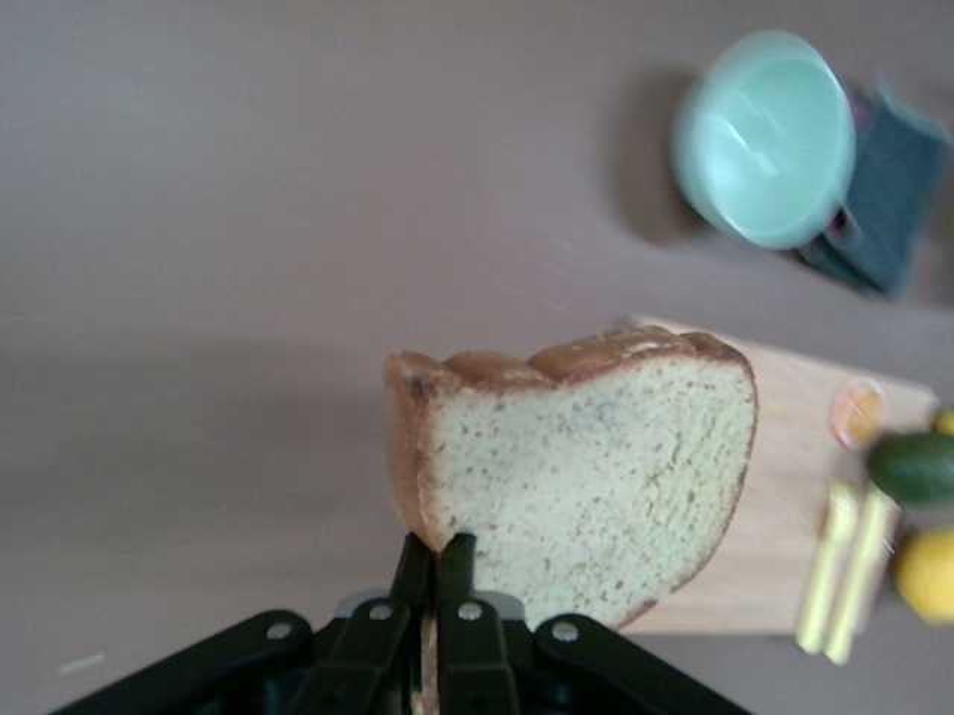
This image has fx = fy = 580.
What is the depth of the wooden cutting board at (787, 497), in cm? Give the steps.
True size ≈ 23.9 cm
Endpoints: (745, 631), (830, 363)
Size in the image = √((830 - 745)² + (631 - 363)²) = 281 px
Depth = focal length × true size / size in the image = 580 × 23.9 / 281 = 49.3 cm
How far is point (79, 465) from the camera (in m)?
0.307
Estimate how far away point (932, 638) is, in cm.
60.5
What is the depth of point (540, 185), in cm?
36.9
